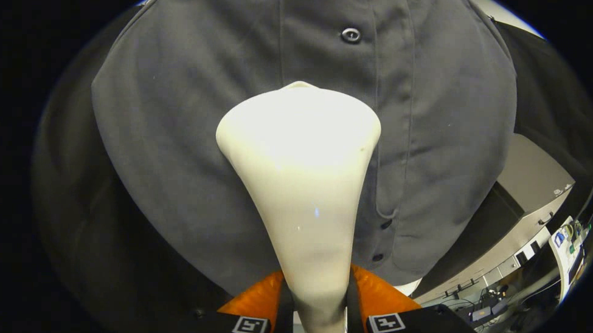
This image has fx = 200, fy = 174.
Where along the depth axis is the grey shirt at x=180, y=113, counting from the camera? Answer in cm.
12
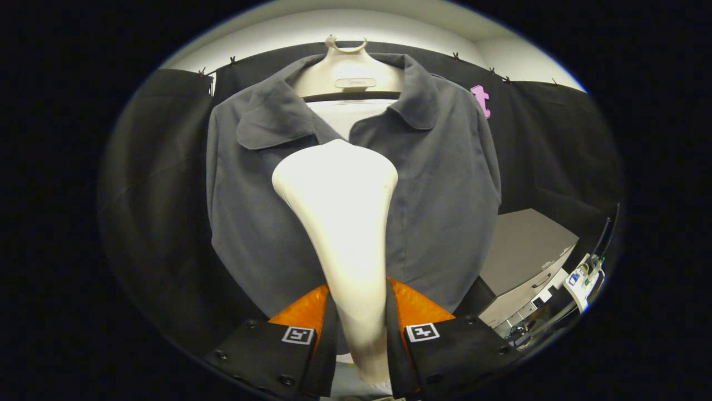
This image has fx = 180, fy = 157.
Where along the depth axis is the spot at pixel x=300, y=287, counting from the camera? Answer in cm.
25
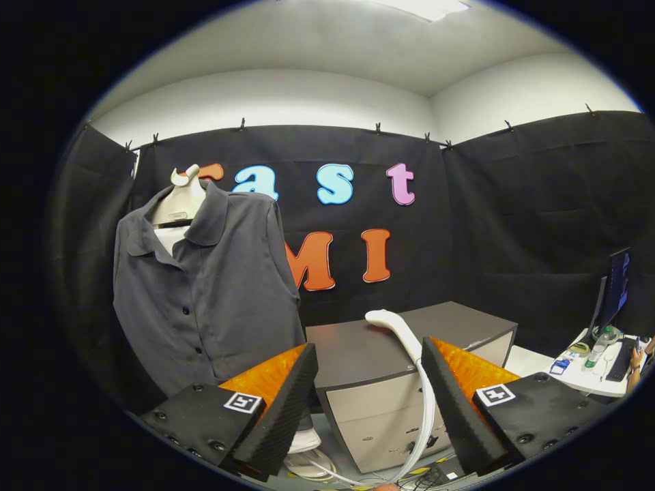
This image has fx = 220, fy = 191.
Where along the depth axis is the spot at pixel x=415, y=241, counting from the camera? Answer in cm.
132
